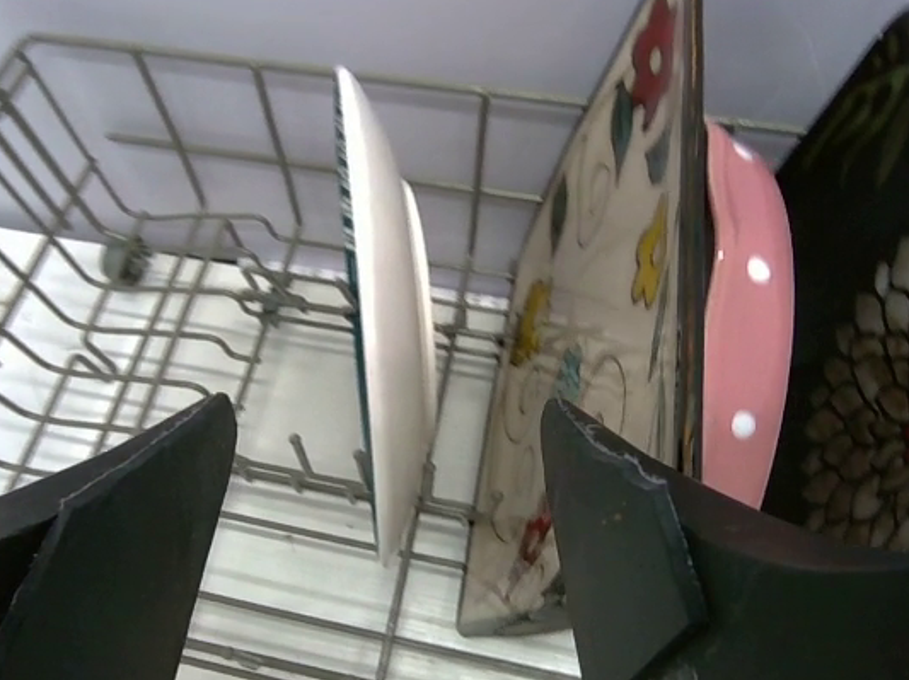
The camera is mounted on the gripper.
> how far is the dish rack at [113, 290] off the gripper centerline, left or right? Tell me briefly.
Probably 182 mm to the left.
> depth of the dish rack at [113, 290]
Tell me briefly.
That's 413 mm.
